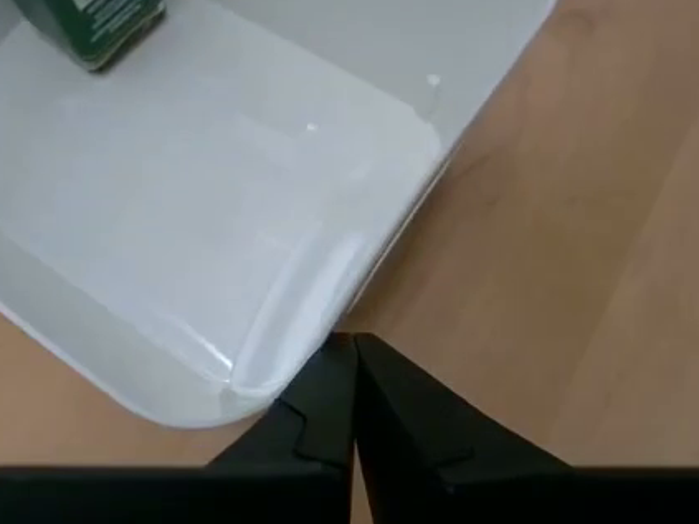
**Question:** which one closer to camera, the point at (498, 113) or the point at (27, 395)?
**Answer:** The point at (27, 395).

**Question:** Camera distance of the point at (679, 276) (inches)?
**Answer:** 7.4 in.

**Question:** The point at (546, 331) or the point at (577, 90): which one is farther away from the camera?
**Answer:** The point at (577, 90).

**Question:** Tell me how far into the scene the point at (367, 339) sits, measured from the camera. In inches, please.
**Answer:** 4.0 in.

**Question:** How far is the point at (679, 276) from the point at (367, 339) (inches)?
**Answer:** 5.4 in.

